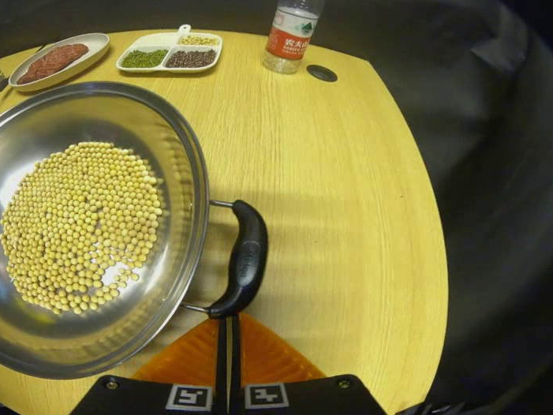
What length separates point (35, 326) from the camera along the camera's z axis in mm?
105

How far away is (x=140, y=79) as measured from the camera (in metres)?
0.283

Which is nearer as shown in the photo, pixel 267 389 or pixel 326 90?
pixel 267 389

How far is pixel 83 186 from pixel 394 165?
35.0cm

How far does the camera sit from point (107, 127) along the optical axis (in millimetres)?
190

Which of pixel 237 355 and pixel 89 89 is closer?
pixel 237 355

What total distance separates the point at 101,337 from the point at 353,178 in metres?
0.285

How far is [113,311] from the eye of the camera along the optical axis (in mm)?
142

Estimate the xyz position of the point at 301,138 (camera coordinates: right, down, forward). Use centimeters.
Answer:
(3.1, -8.9, 28.2)

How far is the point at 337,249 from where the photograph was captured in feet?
0.743

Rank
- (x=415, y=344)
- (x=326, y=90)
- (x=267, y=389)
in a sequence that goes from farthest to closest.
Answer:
(x=326, y=90), (x=415, y=344), (x=267, y=389)

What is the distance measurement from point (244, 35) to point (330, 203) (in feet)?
1.420

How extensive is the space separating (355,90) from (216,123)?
0.257m

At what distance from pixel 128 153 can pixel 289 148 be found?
16.5 cm

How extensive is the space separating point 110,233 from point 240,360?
0.497 ft

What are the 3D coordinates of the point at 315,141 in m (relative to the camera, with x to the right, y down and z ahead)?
(0.048, -0.086, 0.286)

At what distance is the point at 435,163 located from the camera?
569 millimetres

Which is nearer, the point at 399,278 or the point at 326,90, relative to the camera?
the point at 399,278

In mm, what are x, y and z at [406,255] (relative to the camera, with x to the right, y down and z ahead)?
(142, 55, 243)

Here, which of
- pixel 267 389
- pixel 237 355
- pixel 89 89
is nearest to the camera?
pixel 267 389

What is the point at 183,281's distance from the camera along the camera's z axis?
119mm

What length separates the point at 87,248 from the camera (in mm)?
159

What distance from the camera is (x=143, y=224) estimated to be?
18.0 centimetres
